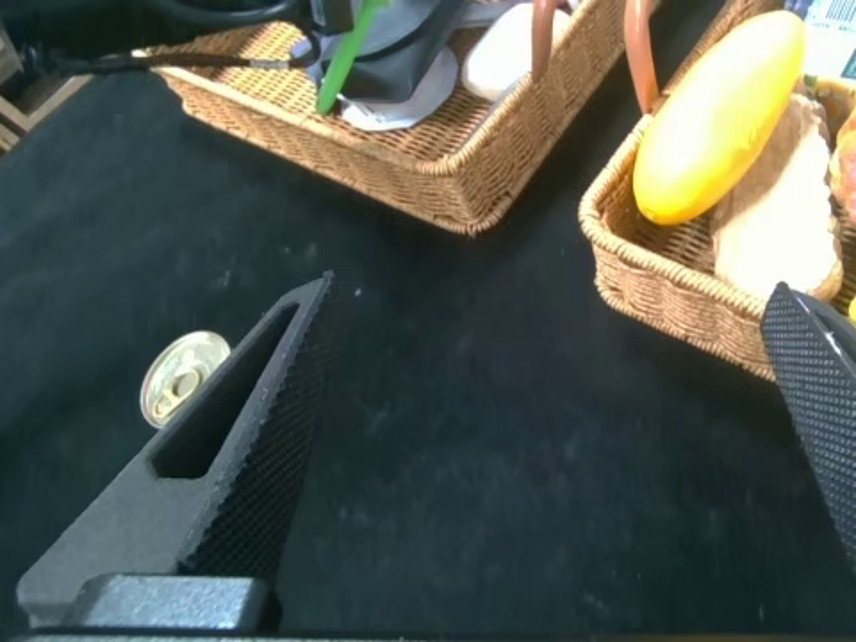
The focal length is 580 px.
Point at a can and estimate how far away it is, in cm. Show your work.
Position in the image: (182, 377)
Edge pixels: (141, 409), (216, 334)
Size in the image = sqrt((216 - 141)**2 + (409 - 334)**2) = 106 px
True size ~ 6.4 cm
Depth = focal length * true size / size in the image = 580 * 6.4 / 106 = 35.0 cm
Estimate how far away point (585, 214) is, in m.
0.30
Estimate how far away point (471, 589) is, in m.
0.29
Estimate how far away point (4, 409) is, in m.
0.44
